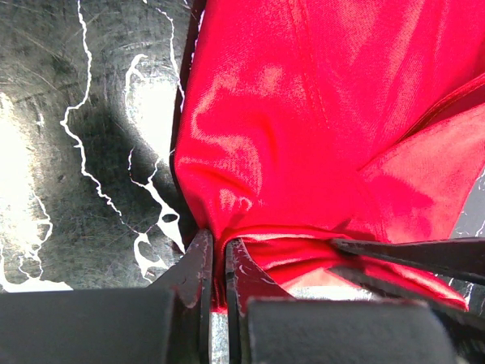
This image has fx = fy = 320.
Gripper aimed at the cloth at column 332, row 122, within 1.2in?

No.

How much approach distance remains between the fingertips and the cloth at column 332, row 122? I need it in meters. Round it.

0.05

